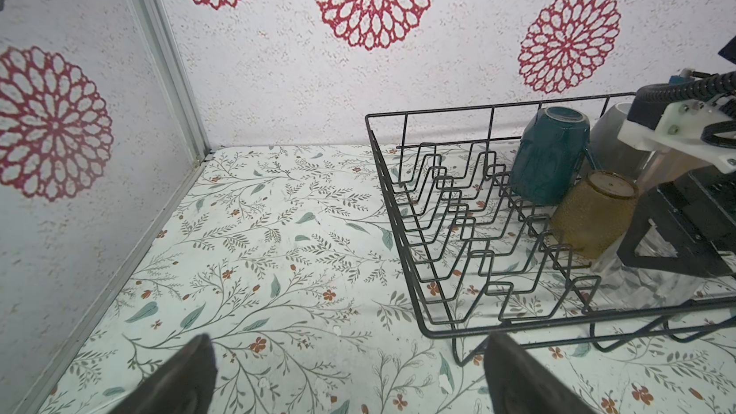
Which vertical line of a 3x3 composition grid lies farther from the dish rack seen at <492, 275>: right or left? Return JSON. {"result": "left"}
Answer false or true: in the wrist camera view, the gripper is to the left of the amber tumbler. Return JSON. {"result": "true"}
